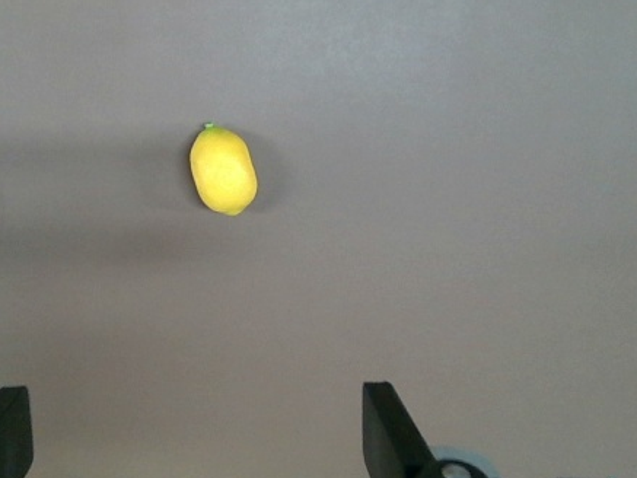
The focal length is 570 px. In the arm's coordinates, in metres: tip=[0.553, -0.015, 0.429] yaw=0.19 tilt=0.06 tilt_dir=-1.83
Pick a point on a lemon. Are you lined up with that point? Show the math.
Lemon: pixel (220, 158)
Going straight down, the gripper lands at: (230, 180)
Gap right in the picture: about -0.009 m
Gap up in the picture: about 0.020 m
Picture right, in the arm's axes = (cos(yaw), sin(yaw)) = (cos(0.19), sin(0.19)) = (0.982, 0.189)
Picture up, in the arm's axes = (-sin(yaw), cos(yaw)) = (-0.189, 0.982)
Move = gap right * picture right + gap up * picture up = -0.009 * (0.982, 0.189) + 0.020 * (-0.189, 0.982) = (-0.013, 0.018) m
New position = tip + move = (0.553, -0.015) + (-0.013, 0.018) = (0.540, 0.003) m
Distance to move = sqrt((-0.013)^2 + 0.018^2) = 0.022 m
Lined up (within 0.02 m)? 0.022 >= 0.02, so no
